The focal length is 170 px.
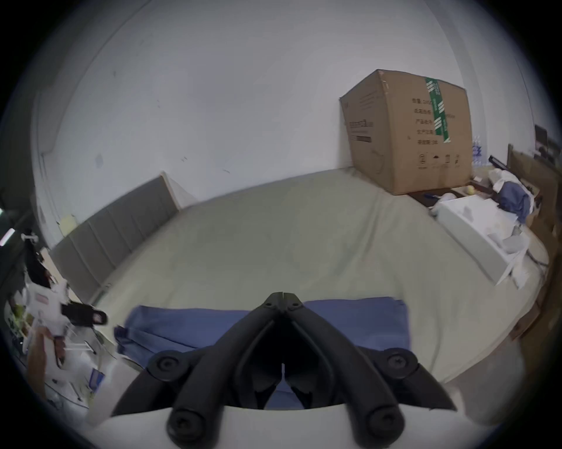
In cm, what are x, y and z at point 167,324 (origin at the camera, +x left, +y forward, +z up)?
(27.9, 30.1, -24.6)

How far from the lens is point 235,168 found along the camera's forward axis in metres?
1.183

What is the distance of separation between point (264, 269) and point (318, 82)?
1.184m

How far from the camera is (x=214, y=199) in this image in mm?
1255

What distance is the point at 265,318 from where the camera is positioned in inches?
3.10

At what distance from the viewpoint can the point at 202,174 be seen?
47.98 inches

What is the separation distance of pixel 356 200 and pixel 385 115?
0.358 m

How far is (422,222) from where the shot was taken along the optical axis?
377mm

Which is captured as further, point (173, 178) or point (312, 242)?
point (173, 178)

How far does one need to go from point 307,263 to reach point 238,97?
116.9 cm

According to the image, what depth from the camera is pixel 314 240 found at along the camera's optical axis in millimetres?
461

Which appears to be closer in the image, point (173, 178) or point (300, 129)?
point (300, 129)

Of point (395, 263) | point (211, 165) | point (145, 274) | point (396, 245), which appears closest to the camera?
point (395, 263)

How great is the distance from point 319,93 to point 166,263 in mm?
1302

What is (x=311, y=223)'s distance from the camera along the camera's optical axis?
21.44 inches

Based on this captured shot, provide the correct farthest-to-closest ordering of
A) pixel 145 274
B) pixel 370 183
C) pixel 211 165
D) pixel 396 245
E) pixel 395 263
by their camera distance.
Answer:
pixel 211 165
pixel 370 183
pixel 145 274
pixel 396 245
pixel 395 263

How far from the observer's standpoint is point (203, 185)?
4.147ft

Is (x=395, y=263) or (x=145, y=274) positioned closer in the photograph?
(x=395, y=263)

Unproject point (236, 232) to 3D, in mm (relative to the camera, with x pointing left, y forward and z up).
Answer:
(174, 634, -31)

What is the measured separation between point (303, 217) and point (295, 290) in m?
0.317

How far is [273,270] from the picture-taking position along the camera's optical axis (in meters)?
0.399

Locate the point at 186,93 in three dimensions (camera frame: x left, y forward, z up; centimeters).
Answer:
(72.2, 88.3, 101.0)

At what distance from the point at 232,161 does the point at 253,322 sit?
1252mm
